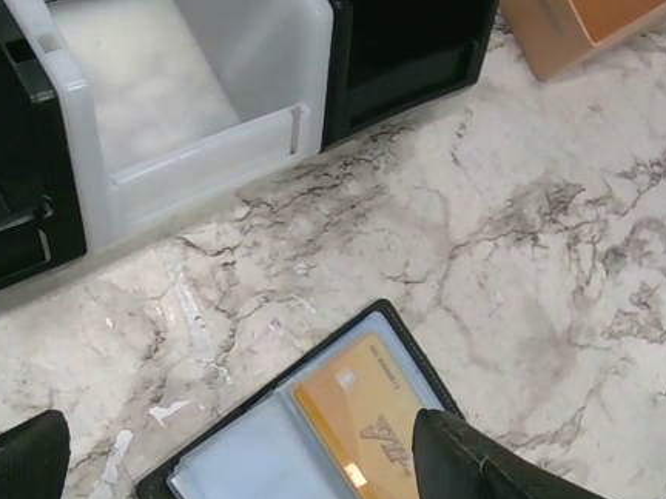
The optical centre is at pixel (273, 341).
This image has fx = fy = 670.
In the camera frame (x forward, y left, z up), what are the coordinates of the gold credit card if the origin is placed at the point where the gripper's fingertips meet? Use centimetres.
(16.8, -4.8, -1.1)
